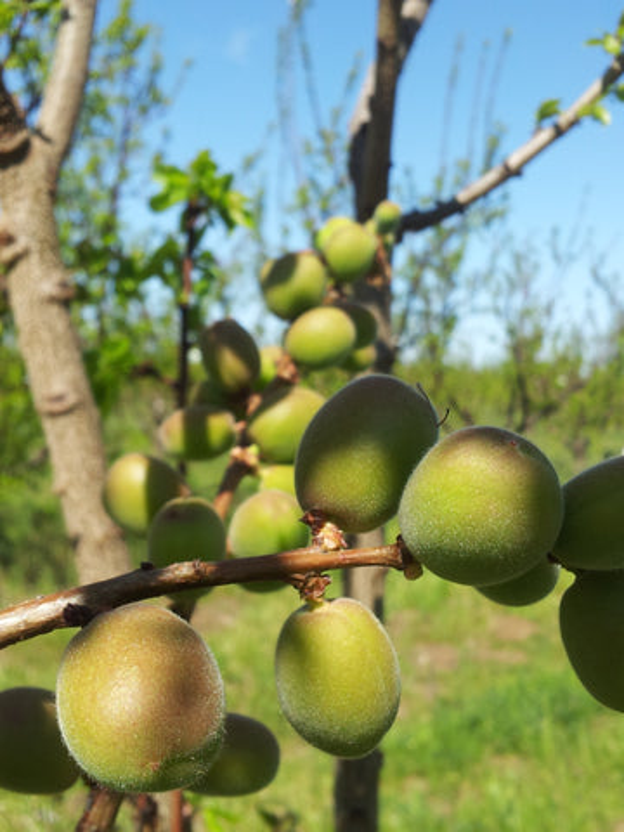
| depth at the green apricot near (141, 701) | 0.179 metres. |
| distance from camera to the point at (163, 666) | 0.182 metres. |
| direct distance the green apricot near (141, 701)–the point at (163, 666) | 0.007 metres. |
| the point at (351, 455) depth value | 0.206 metres. |
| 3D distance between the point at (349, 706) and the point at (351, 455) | 0.046 metres. |
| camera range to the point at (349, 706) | 0.203 metres. |
